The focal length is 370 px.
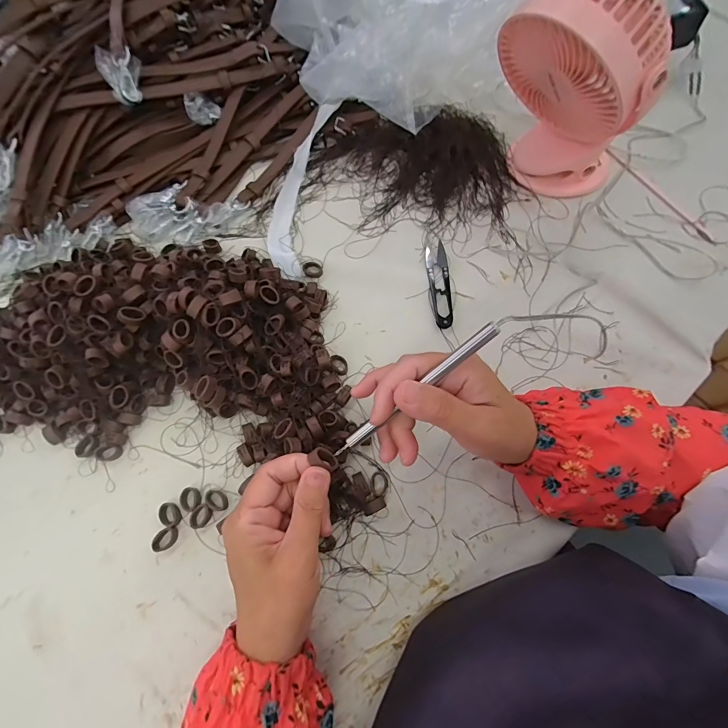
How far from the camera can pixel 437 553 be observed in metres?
0.320

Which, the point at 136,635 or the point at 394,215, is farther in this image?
the point at 394,215

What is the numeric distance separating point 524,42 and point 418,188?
0.155 m

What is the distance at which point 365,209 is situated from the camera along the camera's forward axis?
0.432m

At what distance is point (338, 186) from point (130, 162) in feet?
0.812

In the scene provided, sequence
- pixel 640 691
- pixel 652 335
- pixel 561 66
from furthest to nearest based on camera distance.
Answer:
pixel 652 335 → pixel 561 66 → pixel 640 691

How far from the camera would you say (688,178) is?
42.4cm

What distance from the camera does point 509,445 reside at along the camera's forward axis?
241mm

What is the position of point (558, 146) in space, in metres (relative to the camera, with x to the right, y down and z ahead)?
(0.207, -0.231, 0.395)

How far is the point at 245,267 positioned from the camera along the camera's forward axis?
37.1 cm

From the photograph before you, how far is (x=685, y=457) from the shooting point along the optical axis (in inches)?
10.66

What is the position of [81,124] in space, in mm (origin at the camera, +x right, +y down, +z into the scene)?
(-310, -263, 408)

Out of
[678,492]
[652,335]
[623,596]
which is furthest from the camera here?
[652,335]

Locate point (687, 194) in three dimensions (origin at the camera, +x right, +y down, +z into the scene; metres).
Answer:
(0.365, -0.192, 0.419)

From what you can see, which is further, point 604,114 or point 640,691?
point 604,114

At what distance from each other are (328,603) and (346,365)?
0.209 m

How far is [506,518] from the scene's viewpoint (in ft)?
1.073

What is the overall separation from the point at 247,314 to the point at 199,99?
0.290 m

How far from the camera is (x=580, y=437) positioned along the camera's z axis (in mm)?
259

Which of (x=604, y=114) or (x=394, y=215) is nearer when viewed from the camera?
(x=604, y=114)

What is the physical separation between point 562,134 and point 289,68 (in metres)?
0.316

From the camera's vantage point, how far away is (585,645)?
20.3cm

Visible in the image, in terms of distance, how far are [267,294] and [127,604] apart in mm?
289
